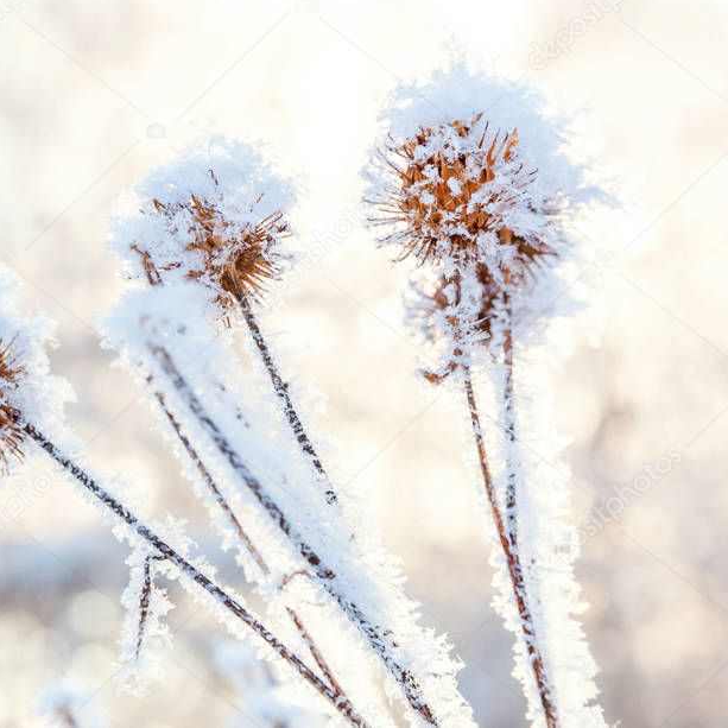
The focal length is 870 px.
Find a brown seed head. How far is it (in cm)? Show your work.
Location: (453, 191)
Endpoints: (374, 223), (523, 163)
Span in the image = sqrt((523 - 374)^2 + (223 - 163)^2) = 161 px
Real span: about 2.4 cm
Distance = focal length * real span / span in the image = 870 * 2.4 / 161 = 13.0 cm
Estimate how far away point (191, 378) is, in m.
0.110
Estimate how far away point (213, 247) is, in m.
0.144
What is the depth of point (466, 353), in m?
0.133
